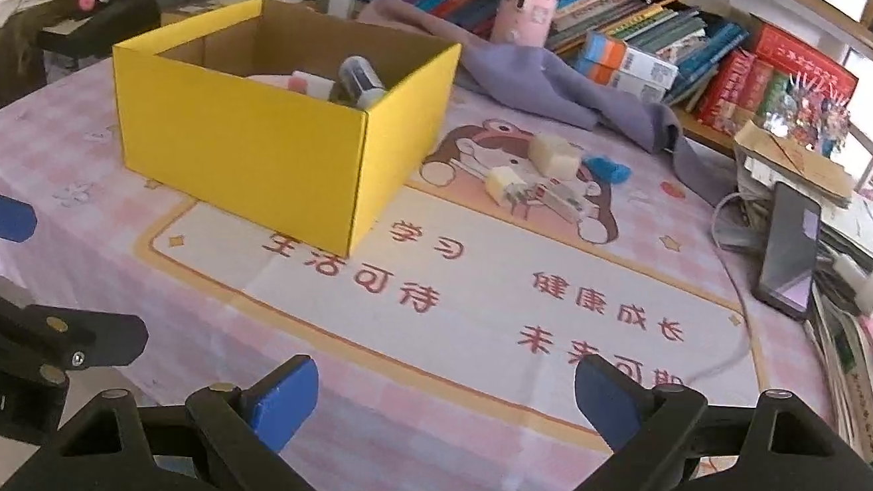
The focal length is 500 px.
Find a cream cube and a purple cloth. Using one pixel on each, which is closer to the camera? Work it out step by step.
Cream cube: at (558, 160), depth ≈ 51.5 cm
Purple cloth: at (525, 79), depth ≈ 63.4 cm
Depths: 51.5 < 63.4
Closer: cream cube
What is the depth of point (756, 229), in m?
0.525
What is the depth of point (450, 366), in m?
0.307
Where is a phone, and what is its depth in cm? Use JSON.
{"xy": [791, 256], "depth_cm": 45.5}
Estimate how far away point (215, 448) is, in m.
0.065
